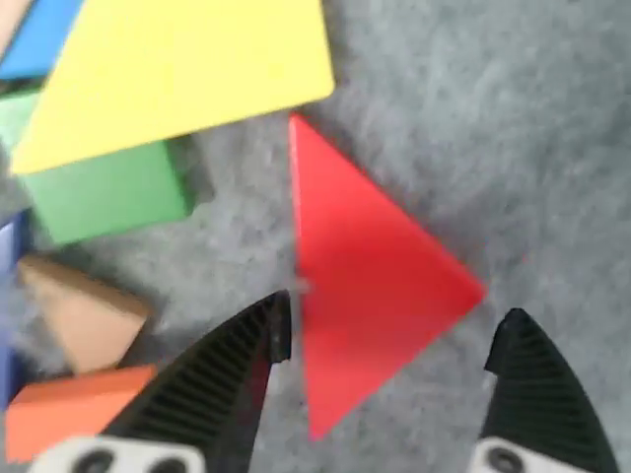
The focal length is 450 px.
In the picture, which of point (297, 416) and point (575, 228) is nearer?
point (575, 228)

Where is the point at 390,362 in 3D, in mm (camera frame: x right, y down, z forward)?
(23, 37, 127)

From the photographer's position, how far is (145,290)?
127 mm

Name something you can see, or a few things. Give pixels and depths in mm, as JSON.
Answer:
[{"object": "flat red wooden triangle", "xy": [371, 276], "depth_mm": 117}]

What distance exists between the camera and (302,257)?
0.379 ft

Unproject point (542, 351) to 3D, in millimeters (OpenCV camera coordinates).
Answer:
(50, 26, 98)

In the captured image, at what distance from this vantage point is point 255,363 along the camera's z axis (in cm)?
10.1

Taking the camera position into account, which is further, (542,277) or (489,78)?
(542,277)

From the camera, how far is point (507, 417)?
8.3cm

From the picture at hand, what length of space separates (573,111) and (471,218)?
33mm

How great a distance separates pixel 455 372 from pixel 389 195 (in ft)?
0.206

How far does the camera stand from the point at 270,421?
0.481ft

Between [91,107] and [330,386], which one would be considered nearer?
[91,107]

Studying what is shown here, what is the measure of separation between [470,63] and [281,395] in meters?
0.109

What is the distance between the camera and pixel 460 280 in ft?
0.383

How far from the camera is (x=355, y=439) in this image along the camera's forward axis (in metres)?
0.150

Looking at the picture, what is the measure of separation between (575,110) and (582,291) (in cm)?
5.1

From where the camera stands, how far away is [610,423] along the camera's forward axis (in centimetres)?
14.5
